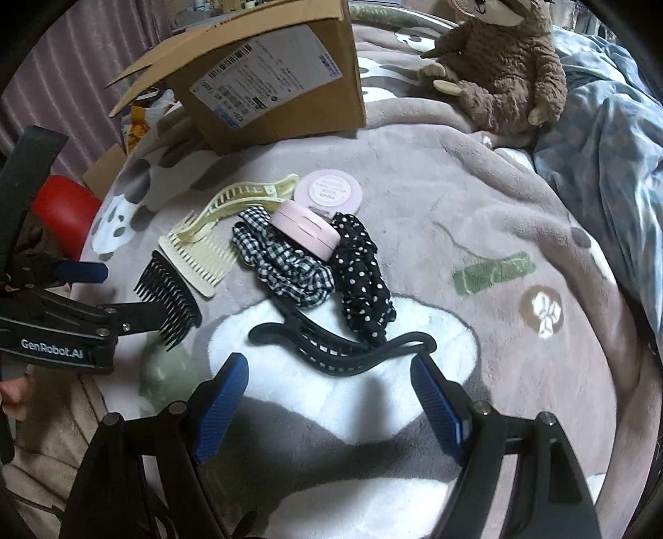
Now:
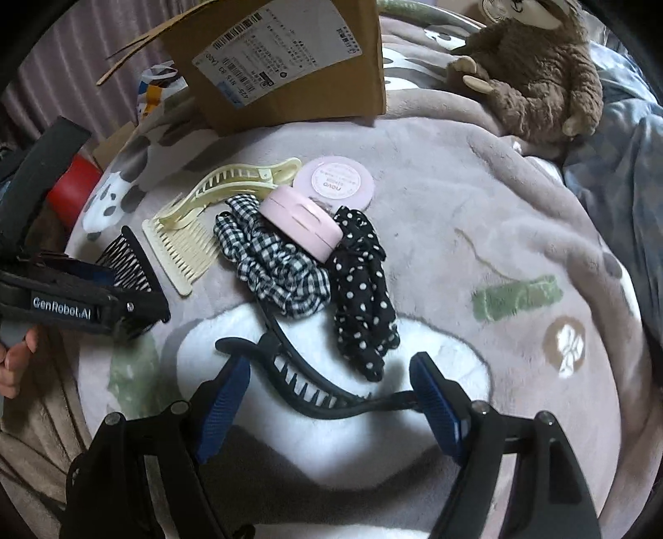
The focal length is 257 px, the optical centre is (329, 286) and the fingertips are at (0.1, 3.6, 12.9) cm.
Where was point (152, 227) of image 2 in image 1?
[168, 242]
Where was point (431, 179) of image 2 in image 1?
[410, 180]
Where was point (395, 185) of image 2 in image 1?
[380, 189]
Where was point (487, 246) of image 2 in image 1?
[462, 233]
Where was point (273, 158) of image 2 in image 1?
[274, 174]
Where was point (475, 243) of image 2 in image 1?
[452, 231]
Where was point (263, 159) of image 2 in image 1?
[265, 176]
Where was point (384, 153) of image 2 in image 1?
[368, 161]
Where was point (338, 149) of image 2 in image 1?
[328, 162]
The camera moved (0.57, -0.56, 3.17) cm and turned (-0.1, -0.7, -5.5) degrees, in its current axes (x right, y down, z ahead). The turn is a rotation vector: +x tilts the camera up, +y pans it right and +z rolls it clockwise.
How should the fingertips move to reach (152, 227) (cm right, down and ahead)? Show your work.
Same point in image 1: (168, 242)
Lens distortion: too large to triangulate
Estimated depth ≈ 14.5 cm
Right of the camera ≈ -12.4 cm
Down from the camera ≈ -4.1 cm
From the fingertips = (right, down, depth) - fingertips = (-12.4, -4.1, 14.5) - (0.1, 3.6, 12.9) = (-12.5, -7.7, 1.6) cm
Would the fingertips close on that exact spot? no
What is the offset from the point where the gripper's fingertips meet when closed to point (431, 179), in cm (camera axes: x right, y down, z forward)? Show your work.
Same point in image 1: (410, 180)
Lens distortion: too large to triangulate
Estimated depth ≈ 16.0 cm
Right of the camera ≈ 7.3 cm
Down from the camera ≈ -7.6 cm
From the fingertips = (right, down, depth) - fingertips = (7.3, -7.6, 16.0) - (0.1, 3.6, 12.9) = (7.2, -11.2, 3.1) cm
Would the fingertips close on that exact spot? no
